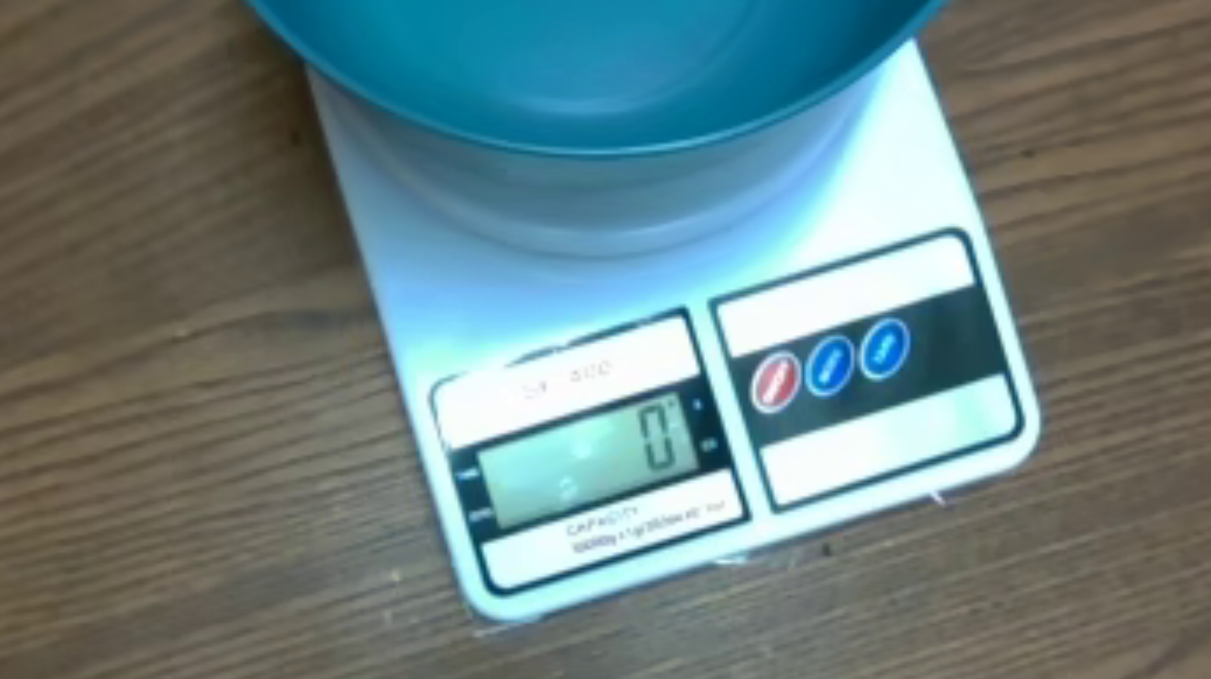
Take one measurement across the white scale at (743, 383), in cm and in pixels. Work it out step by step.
True size ≈ 15.0 cm
Opposite edges: (396, 356), (966, 184)
Size in the image = sqrt((966 - 396)^2 + (356 - 184)^2) = 595 px
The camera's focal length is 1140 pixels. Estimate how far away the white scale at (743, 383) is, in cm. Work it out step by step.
Distance = focal length * true size / size in the image = 1140 * 15.0 / 595 = 28.7 cm
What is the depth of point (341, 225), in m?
0.31
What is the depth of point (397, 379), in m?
0.31
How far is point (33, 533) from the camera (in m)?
0.30
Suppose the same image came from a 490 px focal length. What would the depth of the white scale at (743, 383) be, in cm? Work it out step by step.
Distance = focal length * true size / size in the image = 490 * 15.0 / 595 = 12.4 cm
